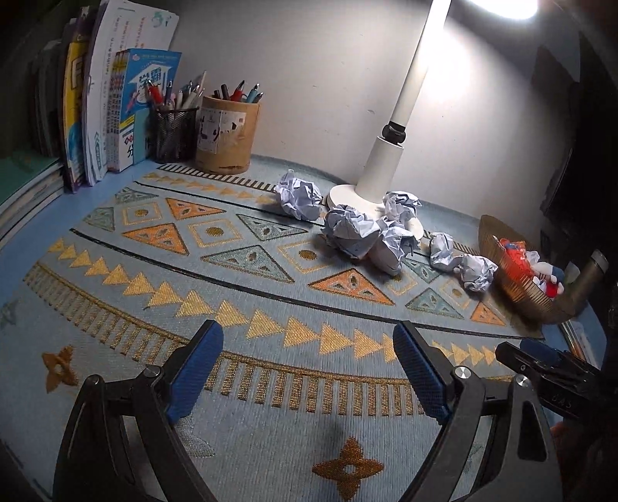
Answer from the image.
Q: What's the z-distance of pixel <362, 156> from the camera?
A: Approximately 39.6 centimeters.
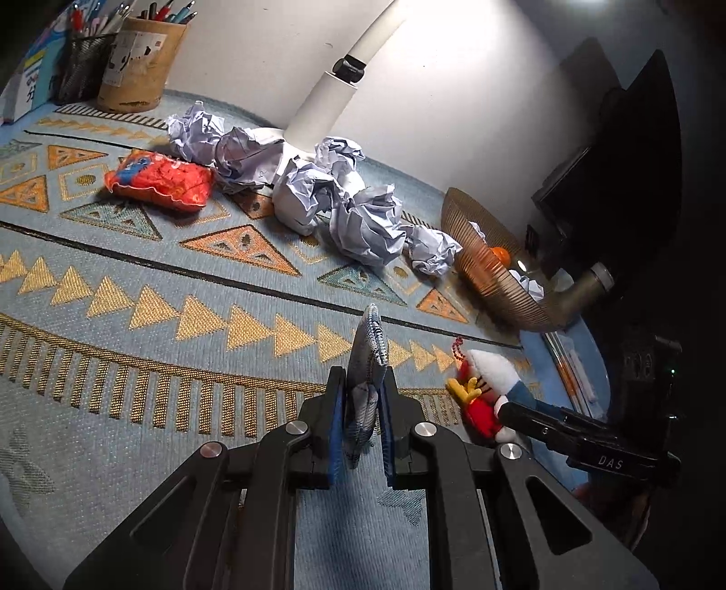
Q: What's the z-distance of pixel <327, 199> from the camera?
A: Approximately 20.6 centimeters.
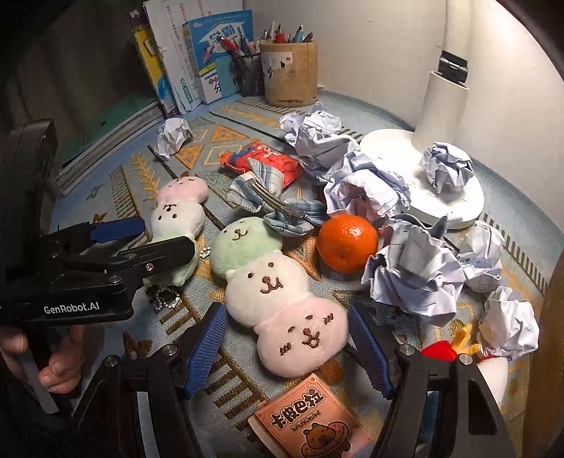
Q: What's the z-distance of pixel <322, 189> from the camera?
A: Approximately 19.8 centimeters.
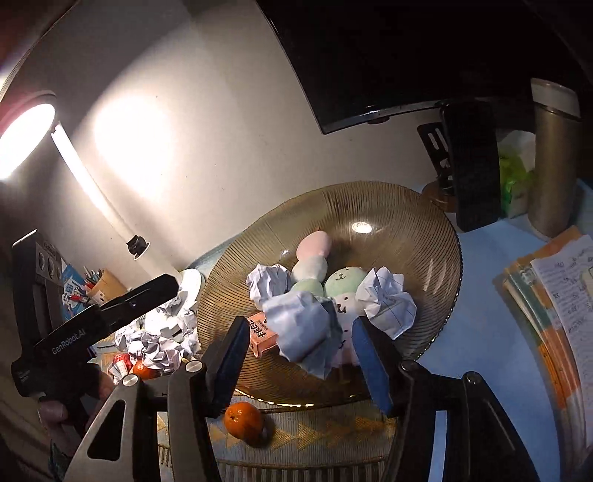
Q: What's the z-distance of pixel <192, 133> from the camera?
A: Approximately 28.4 centimeters.
